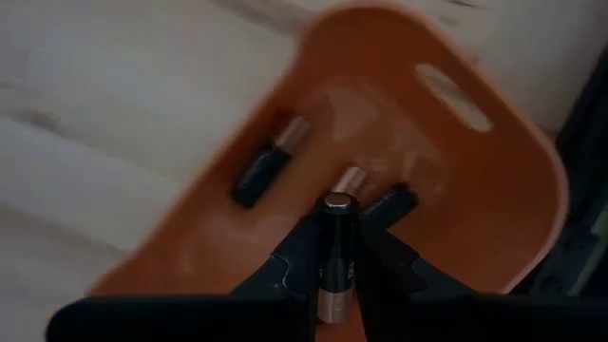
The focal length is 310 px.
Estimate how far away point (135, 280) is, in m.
0.165
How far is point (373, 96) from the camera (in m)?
0.148
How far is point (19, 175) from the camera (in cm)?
15.6
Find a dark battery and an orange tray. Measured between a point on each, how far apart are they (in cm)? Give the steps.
Dark battery: at (275, 152), depth: about 14.8 cm
Orange tray: at (484, 176), depth: about 15.2 cm
Offset across the image: about 10.4 cm
Depth offset = 15.2 - 14.8 = 0.4 cm
Distance = sqrt(offset across the image^2 + depth offset^2) = sqrt(10.4^2 + 0.4^2) = 10.4 cm
